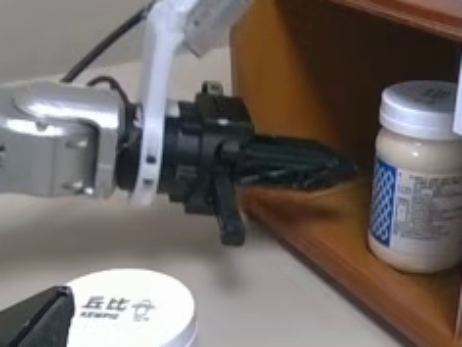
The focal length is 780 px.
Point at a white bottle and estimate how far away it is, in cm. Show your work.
Pixel: (425, 165)
Edges: (415, 272), (433, 81)
Size in pixels = √((433 − 415)² + (272 − 81)²) = 192 px
Real size ≈ 9.6 cm
Depth = focal length × real size ÷ size in pixels = 780 × 9.6 ÷ 192 = 39.0 cm
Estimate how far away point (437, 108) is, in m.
0.359
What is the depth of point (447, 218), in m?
0.381
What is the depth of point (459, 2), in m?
0.325
